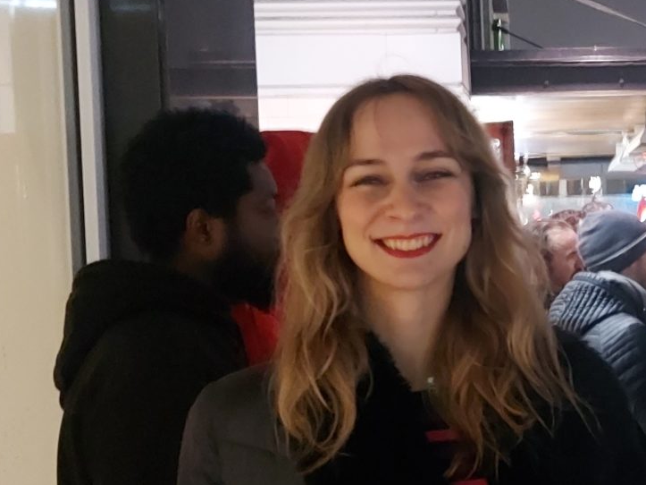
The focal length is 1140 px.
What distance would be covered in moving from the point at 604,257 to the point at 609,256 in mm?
21

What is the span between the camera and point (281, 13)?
8570mm

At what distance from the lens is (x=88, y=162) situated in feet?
9.21

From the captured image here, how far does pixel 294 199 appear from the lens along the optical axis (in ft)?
6.04

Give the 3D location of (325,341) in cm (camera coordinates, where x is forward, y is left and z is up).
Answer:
(169, -1, -14)

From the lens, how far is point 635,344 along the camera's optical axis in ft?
11.8

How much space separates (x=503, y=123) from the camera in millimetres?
4920

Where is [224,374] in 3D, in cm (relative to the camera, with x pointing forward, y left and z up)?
(207, 16, -23)

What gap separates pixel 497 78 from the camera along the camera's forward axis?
9.72 metres

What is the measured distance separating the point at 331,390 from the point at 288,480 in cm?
14

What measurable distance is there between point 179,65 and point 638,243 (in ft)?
6.56

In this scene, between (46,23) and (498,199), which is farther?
(46,23)

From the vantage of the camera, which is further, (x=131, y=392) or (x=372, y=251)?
(x=131, y=392)

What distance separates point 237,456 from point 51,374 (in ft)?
4.14

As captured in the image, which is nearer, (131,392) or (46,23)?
(131,392)

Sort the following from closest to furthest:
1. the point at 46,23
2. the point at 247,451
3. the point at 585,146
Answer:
the point at 247,451
the point at 46,23
the point at 585,146

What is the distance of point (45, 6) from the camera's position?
109 inches

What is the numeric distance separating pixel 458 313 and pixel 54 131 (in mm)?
1304

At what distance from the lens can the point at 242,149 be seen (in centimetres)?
238

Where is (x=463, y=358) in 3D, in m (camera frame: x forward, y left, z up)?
(1.72, -0.21, -0.17)

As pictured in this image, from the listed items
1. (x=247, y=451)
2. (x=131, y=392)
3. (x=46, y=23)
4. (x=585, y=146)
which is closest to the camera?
(x=247, y=451)

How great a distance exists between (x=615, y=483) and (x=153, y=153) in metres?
1.14

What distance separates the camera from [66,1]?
2.81m
